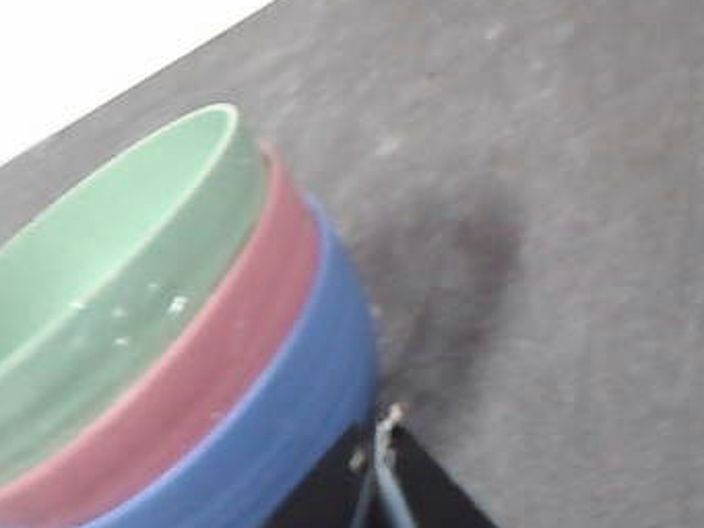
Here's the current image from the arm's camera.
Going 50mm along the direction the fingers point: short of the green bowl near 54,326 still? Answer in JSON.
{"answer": true}
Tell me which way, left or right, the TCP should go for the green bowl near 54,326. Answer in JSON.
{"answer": "left"}
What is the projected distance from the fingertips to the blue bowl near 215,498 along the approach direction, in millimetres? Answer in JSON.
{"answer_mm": 93}
